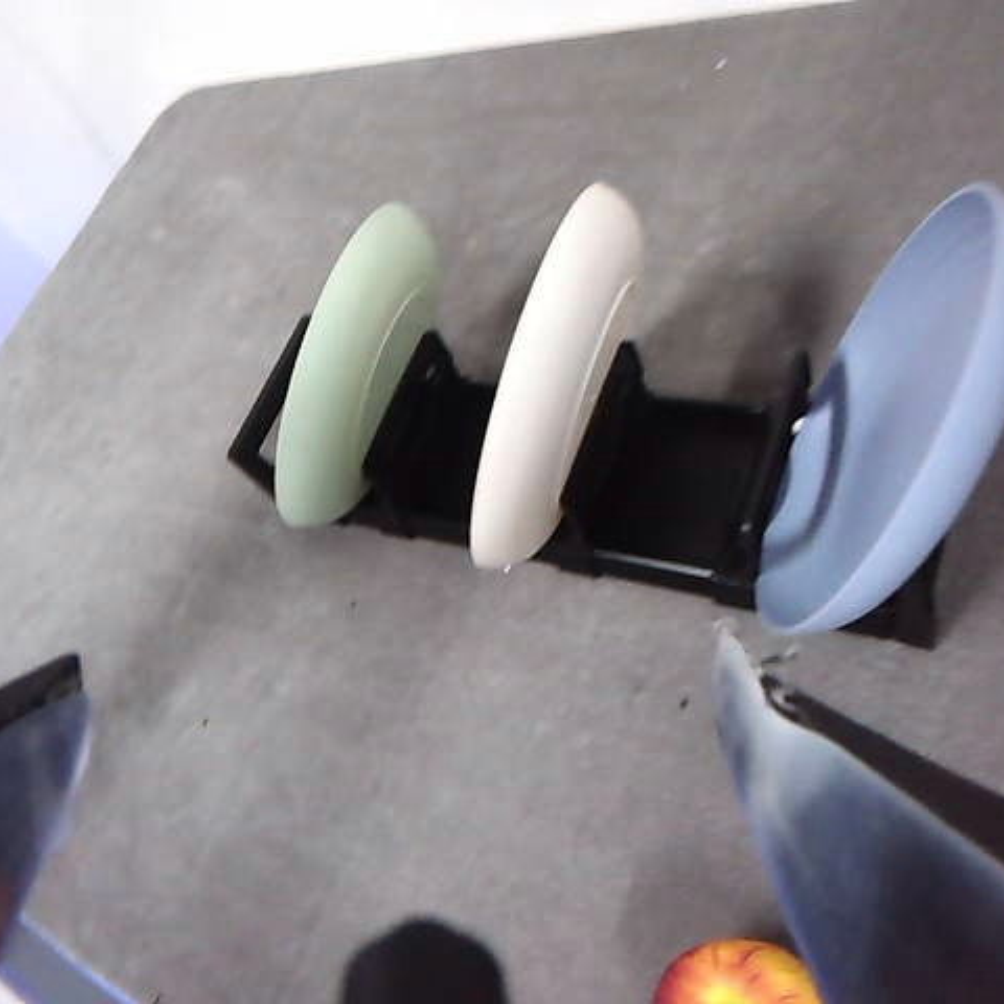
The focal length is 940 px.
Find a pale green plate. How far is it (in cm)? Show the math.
Pixel: (373, 314)
Opposite edges: (290, 524), (414, 215)
Size in the image = √((414 − 290)² + (524 − 215)²) = 333 px
Real size ≈ 18.4 cm
Distance from the camera = focal length × real size ÷ size in the image = 940 × 18.4 ÷ 333 = 51.9 cm
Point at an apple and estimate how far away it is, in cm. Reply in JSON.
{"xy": [735, 971], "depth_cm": 35.3}
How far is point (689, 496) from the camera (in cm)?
52.2
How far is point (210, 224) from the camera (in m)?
0.913
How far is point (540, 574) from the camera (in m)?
0.548
